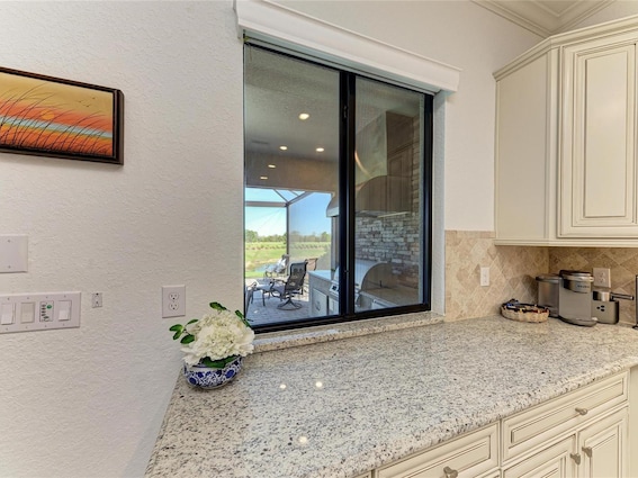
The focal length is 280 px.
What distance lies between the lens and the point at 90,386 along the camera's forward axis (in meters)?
1.00

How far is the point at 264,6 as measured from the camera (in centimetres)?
115

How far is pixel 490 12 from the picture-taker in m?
1.76

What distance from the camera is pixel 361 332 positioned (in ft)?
4.53

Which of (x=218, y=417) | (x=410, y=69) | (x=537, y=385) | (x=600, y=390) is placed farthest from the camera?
(x=410, y=69)

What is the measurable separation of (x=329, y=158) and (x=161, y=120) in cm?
77

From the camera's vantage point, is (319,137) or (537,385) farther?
(319,137)

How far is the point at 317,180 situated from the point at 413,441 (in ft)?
3.81

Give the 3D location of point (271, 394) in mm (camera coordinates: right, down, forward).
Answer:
(-145, 480, 882)

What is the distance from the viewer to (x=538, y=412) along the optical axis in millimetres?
919

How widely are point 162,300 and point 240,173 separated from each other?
58 cm

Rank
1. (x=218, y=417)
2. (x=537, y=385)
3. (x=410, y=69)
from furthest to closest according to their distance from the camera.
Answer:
(x=410, y=69) → (x=537, y=385) → (x=218, y=417)

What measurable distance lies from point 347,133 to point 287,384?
118 cm

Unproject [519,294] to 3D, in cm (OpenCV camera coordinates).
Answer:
(134, 37, 187)

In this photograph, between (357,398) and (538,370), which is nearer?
(357,398)

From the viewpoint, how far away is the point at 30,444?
93cm

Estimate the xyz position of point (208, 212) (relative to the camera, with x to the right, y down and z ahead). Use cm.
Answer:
(-44, -11, 115)

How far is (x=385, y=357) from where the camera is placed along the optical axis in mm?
1151

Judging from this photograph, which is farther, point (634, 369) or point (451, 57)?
point (451, 57)

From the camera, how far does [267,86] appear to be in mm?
1364

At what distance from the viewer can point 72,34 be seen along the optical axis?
0.98 m

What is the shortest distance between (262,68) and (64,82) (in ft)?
2.46

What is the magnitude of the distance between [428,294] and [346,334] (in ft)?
2.12
